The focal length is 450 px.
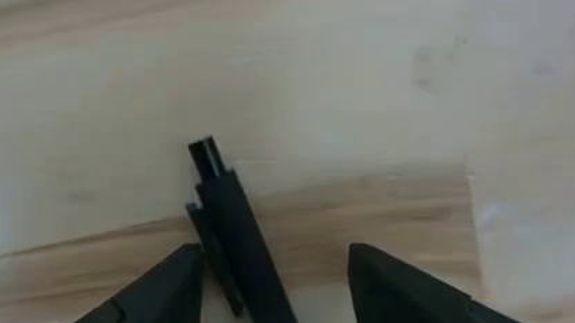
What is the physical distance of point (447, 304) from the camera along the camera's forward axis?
0.075 meters

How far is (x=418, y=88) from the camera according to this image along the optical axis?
0.117 m

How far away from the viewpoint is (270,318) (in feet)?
0.367

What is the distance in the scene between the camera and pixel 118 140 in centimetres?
10.6

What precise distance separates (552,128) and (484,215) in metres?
0.028

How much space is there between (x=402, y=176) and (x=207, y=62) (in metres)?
0.058

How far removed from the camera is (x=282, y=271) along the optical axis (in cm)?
11.7

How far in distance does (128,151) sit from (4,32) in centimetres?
4.0

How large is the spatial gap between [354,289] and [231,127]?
4.8 centimetres

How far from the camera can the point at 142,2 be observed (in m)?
0.104

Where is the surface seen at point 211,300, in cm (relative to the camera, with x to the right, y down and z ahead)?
(-2.0, 3.7, 11.4)

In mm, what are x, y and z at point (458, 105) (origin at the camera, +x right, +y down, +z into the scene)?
(43, -14, 119)

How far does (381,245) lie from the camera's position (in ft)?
0.397

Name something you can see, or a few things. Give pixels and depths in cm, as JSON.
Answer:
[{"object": "black pen", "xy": [245, 264], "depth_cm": 11.0}]

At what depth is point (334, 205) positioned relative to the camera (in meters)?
0.117
